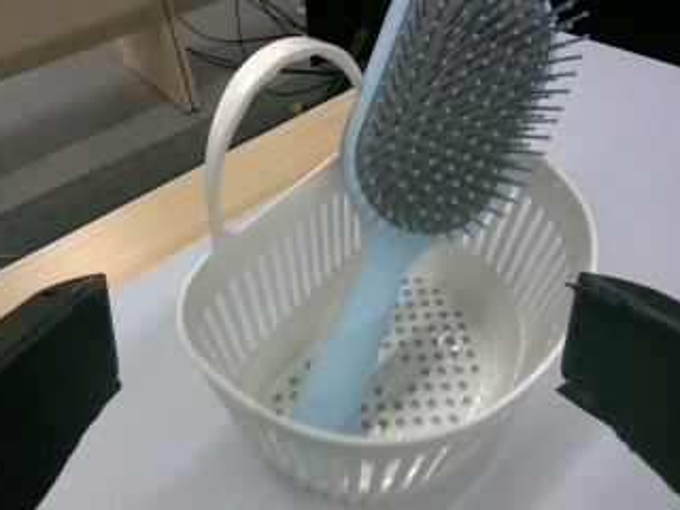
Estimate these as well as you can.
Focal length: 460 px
depth of the brush at (457,117) relative to the upright loop handle at (239,105), how much more
Report lengths in centimetres. 2.9 cm
What's the camera's distance to the spot at pixel (196,279), in centimetres? 16.5 cm
please estimate depth for the spot at pixel (292,200)
Report lengths in centimetres. 19.8 cm
